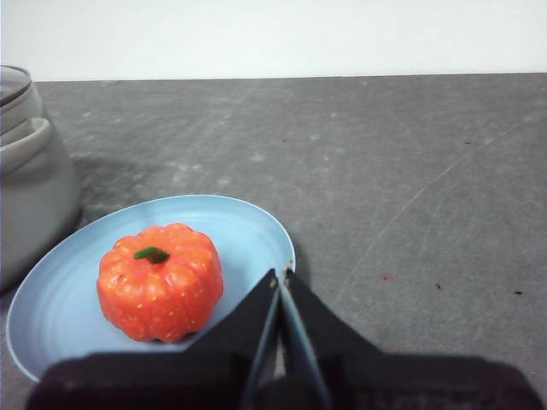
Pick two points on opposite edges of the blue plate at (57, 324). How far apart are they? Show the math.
Actual span ≈ 19.9 cm
Edges: (10, 308), (293, 249)
Span in the image = √((293 − 10)² + (308 − 249)²) = 289 px
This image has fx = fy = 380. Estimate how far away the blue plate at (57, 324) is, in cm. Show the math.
Distance from the camera = focal length × actual span ÷ span in the image = 380 × 19.9 ÷ 289 = 26.2 cm
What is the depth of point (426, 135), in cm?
48.9
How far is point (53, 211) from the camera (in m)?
0.315
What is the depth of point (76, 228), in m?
0.373
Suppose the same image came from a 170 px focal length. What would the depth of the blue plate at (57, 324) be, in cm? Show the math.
Distance from the camera = focal length × actual span ÷ span in the image = 170 × 19.9 ÷ 289 = 11.7 cm
